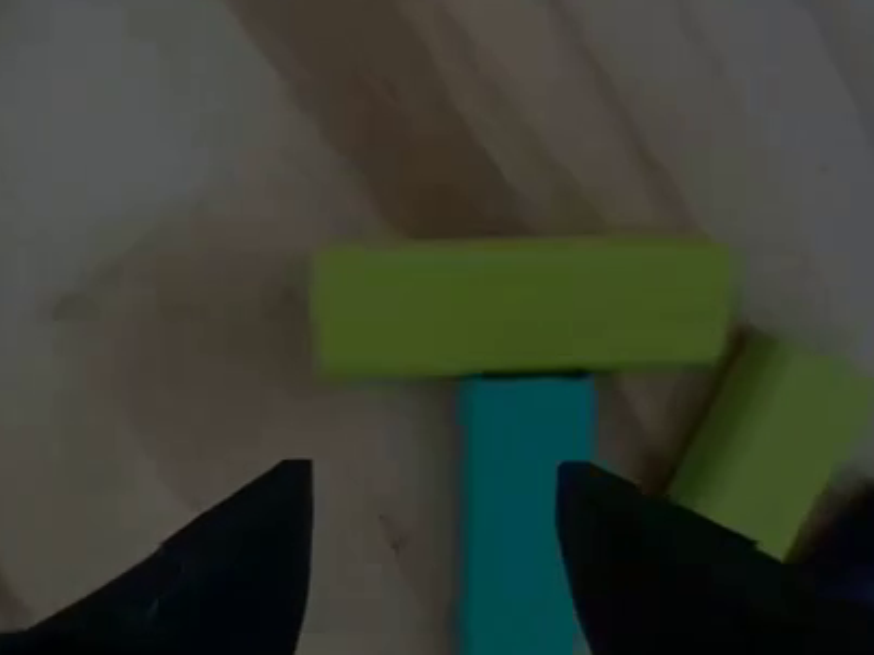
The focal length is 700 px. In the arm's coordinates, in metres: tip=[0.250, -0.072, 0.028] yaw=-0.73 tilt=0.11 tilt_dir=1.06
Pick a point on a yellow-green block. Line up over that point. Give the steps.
Yellow-green block: pixel (521, 306)
Going straight down, the gripper lands at: (424, 413)
Gap right in the image ≈ 0.016 m
Gap up in the image ≈ 0.025 m
Image right, in the arm's axes = (cos(yaw), sin(yaw)) = (cos(-0.73), sin(-0.73)) = (0.745, -0.667)
Image up, in the arm's axes = (-sin(yaw), cos(yaw)) = (0.667, 0.745)
Move = gap right × image right + gap up × image up = 0.016 × (0.745, -0.667) + 0.025 × (0.667, 0.745) = (0.029, 0.008) m
Target = tip + move = (0.250, -0.072) + (0.029, 0.008) = (0.279, -0.064) m
Distance to move = √(0.029² + 0.008²) = 0.030 m
Lined up already (within 0.02 m)? 0.030 ≥ 0.02, so no
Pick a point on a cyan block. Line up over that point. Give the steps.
Cyan block: pixel (521, 541)
Going straight down, the gripper lands at: (424, 413)
Gap right in the image ≈ 0.019 m
Gap up in the image ≈ -0.022 m
Image right, in the arm's axes = (cos(yaw), sin(yaw)) = (cos(-0.73), sin(-0.73)) = (0.745, -0.667)
Image up, in the arm's axes = (-sin(yaw), cos(yaw)) = (0.667, 0.745)
Move = gap right × image right + gap up × image up = 0.019 × (0.745, -0.667) + (-0.022) × (0.667, 0.745) = (-0.001, -0.029) m
Target = tip + move = (0.250, -0.072) + (-0.001, -0.029) = (0.249, -0.101) m
Distance to move = √((-0.001)² + (-0.029)²) = 0.029 m
Lined up already (within 0.02 m)? 0.029 ≥ 0.02, so no
